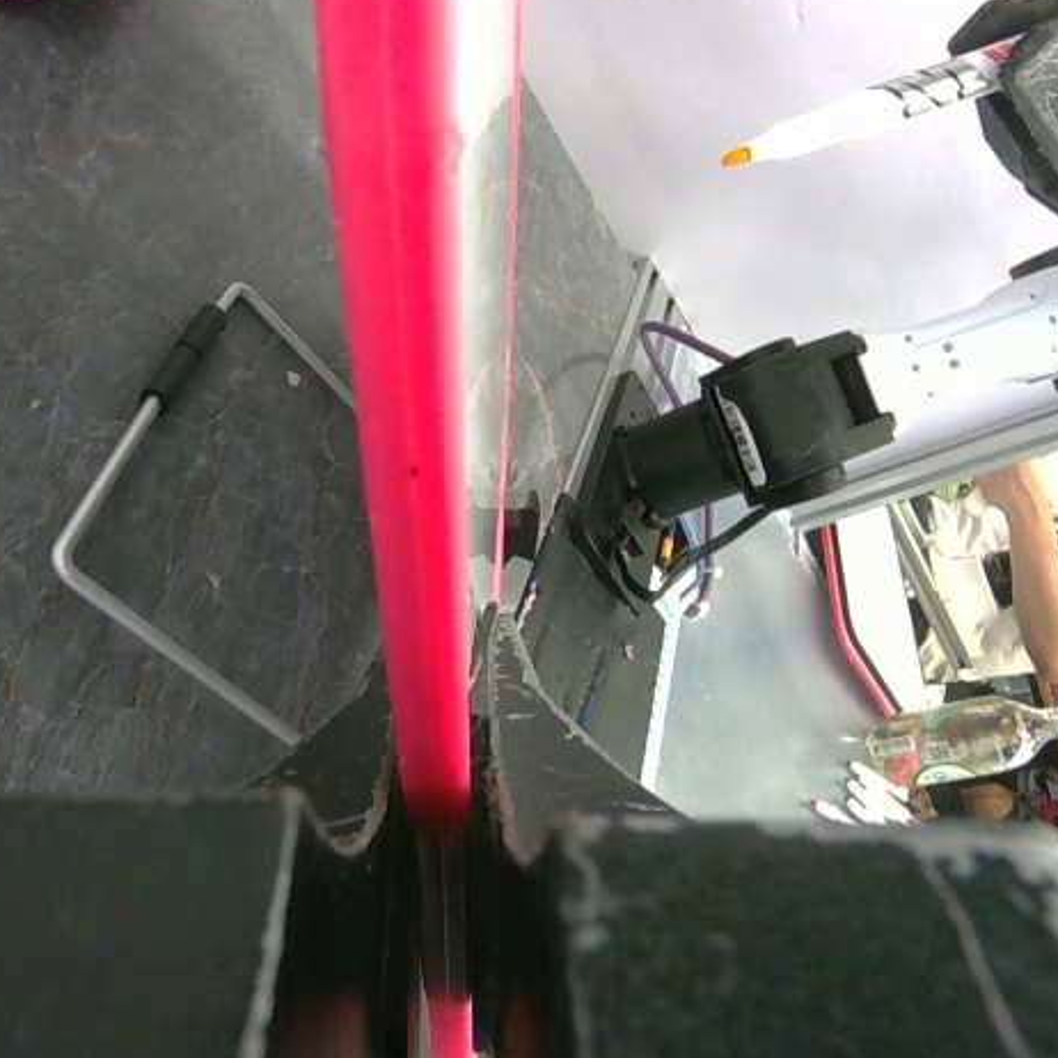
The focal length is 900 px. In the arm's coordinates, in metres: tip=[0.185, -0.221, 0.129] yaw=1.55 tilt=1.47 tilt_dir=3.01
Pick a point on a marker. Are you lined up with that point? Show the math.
Marker: at (869, 111)
Where the gripper would land if lowered straight down: (57, 781)
Gap right in the image ≈ 0.052 m
Gap up in the image ≈ 0.122 m
Image right, in the arm's axes = (cos(yaw), sin(yaw)) = (cos(1.55), sin(1.55)) = (0.021, 1.000)
Image up, in the arm's axes = (-sin(yaw), cos(yaw)) = (-1.000, 0.021)
Move = gap right · image right + gap up · image up = 0.052 · (0.021, 1.000) + 0.122 · (-1.000, 0.021) = (-0.121, 0.055) m
Goal = tip + move = (0.185, -0.221) + (-0.121, 0.055) = (0.064, -0.166) m
Distance to move = √((-0.121)² + 0.055²) = 0.133 m
Lined up (within 0.02 m)? 0.133 ≥ 0.02, so no
